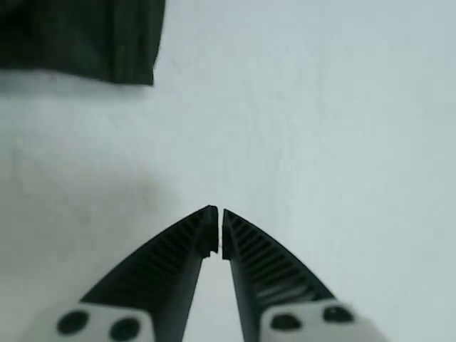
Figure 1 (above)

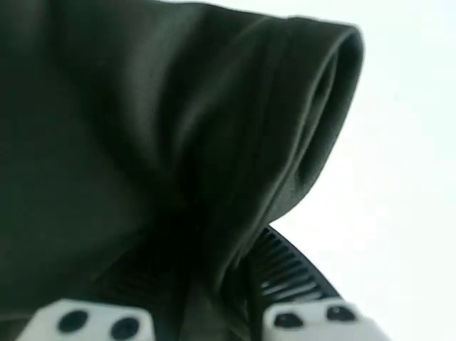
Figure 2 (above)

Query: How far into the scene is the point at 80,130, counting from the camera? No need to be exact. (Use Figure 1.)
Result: Around 15 cm.
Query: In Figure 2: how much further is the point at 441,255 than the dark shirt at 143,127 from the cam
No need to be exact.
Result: Around 9 cm.
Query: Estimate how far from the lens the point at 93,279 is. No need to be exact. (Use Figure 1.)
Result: Around 15 cm.
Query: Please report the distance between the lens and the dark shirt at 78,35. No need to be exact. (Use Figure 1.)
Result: Around 15 cm.
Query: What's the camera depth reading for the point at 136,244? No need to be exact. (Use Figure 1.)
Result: Around 15 cm.
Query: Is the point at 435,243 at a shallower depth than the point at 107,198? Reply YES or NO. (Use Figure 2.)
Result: NO.
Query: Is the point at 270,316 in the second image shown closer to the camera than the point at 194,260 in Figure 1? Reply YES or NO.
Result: YES.
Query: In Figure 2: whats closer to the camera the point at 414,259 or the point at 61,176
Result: The point at 61,176.
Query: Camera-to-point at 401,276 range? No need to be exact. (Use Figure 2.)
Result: Around 19 cm.
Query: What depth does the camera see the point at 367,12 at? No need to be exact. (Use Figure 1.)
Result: Around 21 cm.
